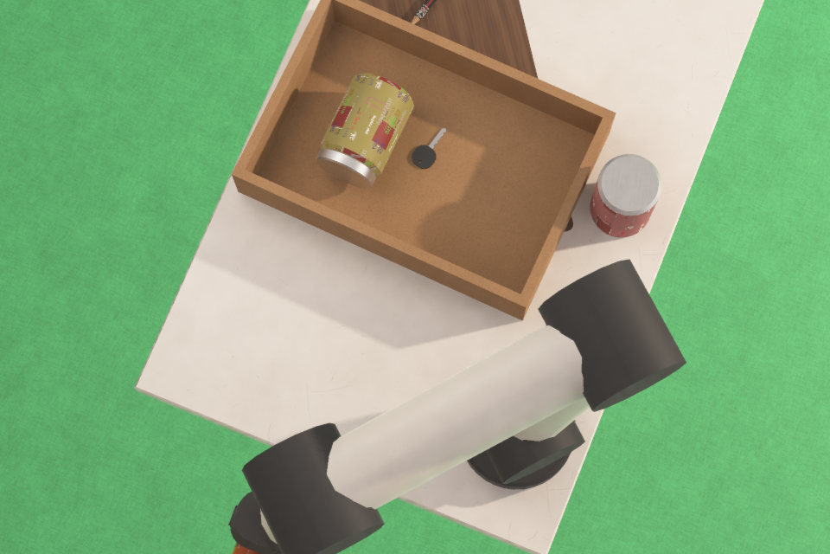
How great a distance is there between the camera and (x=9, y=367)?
2.987m

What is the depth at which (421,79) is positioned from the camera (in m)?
2.205

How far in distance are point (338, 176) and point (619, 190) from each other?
0.342 meters

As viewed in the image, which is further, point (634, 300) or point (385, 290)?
point (385, 290)

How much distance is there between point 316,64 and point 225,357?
38.2 cm

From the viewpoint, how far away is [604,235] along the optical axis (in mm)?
2161

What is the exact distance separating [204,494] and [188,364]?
0.849 metres

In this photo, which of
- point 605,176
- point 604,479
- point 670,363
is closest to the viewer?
point 670,363

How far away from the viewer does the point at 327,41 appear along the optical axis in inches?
87.29

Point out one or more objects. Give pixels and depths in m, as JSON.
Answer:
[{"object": "can", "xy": [625, 195], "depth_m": 2.058}]

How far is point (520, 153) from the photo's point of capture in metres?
2.182

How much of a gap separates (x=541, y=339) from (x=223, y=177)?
1.432 meters

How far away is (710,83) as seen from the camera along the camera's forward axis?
220.4 cm

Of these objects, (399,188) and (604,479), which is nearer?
(399,188)

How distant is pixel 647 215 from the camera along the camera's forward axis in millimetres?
2089

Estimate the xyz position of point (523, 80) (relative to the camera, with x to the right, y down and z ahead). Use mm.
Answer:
(129, -233, 2128)

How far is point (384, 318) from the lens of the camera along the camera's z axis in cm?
214.0

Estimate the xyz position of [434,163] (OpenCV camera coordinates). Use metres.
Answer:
(0.024, -0.139, 2.180)
